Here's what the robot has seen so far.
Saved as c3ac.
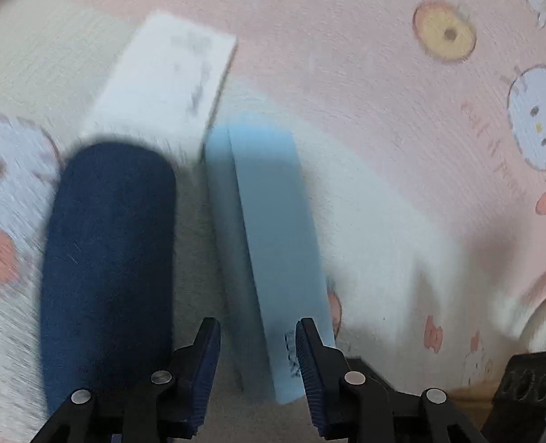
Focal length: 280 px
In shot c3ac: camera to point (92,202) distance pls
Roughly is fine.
Roughly 4 inches from the viewpoint.

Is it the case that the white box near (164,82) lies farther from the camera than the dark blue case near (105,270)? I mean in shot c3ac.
Yes

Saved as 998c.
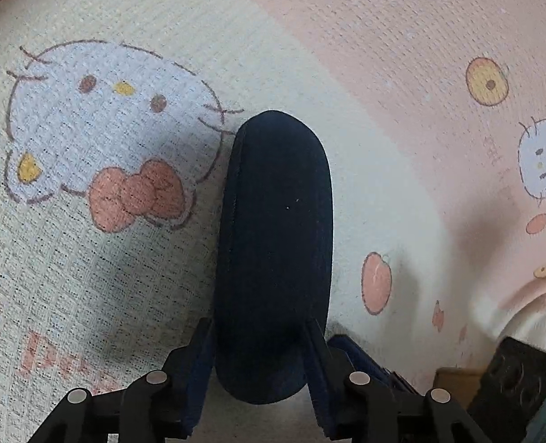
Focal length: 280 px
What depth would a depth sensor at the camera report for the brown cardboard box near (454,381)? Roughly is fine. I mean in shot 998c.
Its depth is about 11 inches.

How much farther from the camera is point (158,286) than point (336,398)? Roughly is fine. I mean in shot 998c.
Estimated 2 inches.

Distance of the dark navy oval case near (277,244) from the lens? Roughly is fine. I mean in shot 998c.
Depth: 5 inches.

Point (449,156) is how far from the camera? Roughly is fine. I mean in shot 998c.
That's 12 inches.

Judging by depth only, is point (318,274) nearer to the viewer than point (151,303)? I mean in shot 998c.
No

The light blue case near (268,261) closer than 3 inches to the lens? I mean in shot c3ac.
No

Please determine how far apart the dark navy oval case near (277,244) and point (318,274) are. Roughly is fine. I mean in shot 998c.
It comes to 1 inch.

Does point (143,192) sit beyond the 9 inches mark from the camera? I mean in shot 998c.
No

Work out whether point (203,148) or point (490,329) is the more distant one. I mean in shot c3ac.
My answer is point (490,329).

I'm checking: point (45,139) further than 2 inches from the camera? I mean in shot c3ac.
Yes

